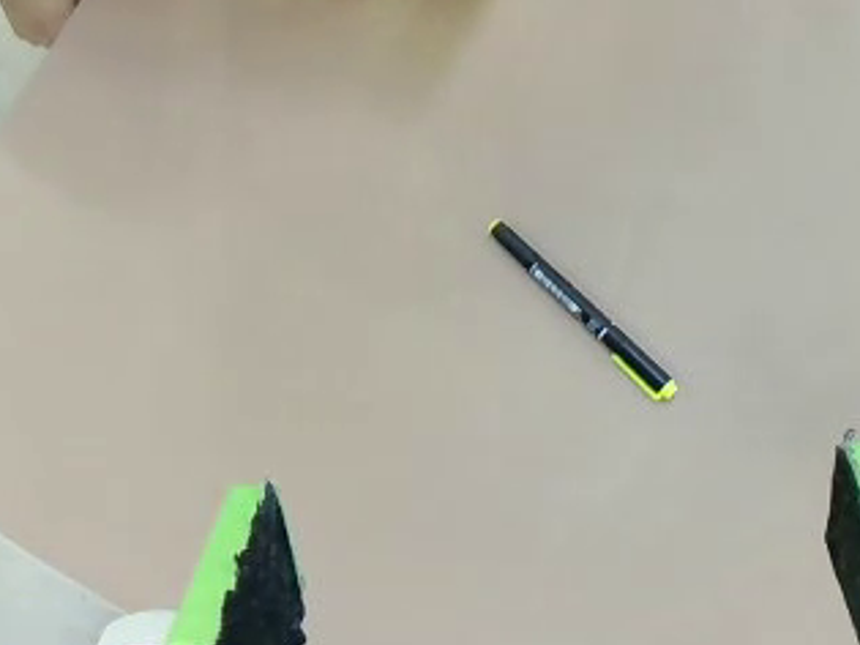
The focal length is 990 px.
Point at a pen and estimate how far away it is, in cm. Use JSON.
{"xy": [648, 375], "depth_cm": 49.6}
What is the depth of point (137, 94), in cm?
60.0
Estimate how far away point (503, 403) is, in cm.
50.2
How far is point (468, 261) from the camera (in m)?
0.536
